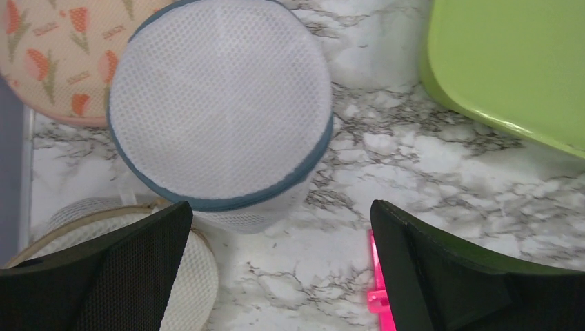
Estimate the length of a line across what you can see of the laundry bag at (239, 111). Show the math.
Physical size ~ 15.7 cm
Edges: (120, 60), (326, 149)
Size in the image = sqrt((326 - 120)**2 + (149 - 60)**2) = 224 px
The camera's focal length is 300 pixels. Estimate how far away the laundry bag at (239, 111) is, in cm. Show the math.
Depth = focal length * physical size / size in the image = 300 * 15.7 / 224 = 21.0 cm
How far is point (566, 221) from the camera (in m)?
0.342
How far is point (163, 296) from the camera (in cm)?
11.6
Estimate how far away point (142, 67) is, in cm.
21.3
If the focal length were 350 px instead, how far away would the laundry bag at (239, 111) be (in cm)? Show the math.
Depth = focal length * physical size / size in the image = 350 * 15.7 / 224 = 24.5 cm
